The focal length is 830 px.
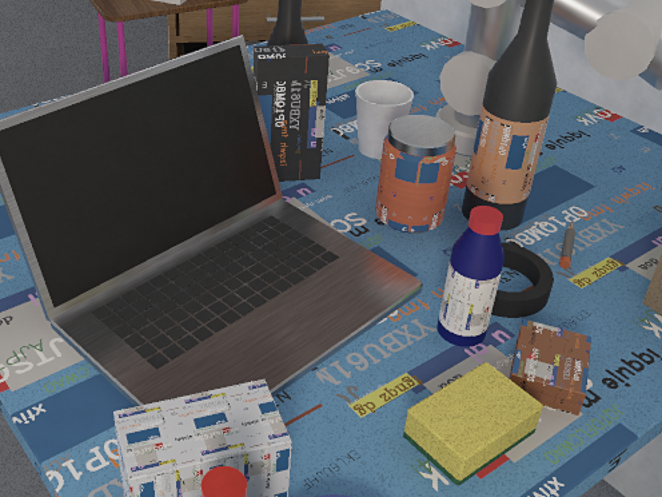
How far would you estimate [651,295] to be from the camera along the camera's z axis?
0.933 m

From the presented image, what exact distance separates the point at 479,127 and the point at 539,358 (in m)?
0.301

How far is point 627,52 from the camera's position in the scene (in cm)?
103.8

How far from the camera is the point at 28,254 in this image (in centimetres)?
80.6

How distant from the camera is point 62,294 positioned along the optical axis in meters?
0.838

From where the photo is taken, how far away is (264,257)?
0.942 metres

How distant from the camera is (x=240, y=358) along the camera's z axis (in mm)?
811

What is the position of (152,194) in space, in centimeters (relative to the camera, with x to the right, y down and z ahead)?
(-19.7, -6.0, 90.2)

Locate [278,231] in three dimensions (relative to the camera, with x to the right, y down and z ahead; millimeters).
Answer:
(-63, -20, 984)

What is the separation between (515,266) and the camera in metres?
0.975

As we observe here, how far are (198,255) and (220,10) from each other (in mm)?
1132

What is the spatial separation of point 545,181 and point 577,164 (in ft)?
0.234

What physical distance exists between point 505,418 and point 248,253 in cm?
34.8

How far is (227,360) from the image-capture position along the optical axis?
808mm

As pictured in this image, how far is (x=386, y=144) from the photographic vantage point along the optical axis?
980 mm

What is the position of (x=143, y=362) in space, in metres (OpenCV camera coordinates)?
(-0.183, 0.111, 0.796)
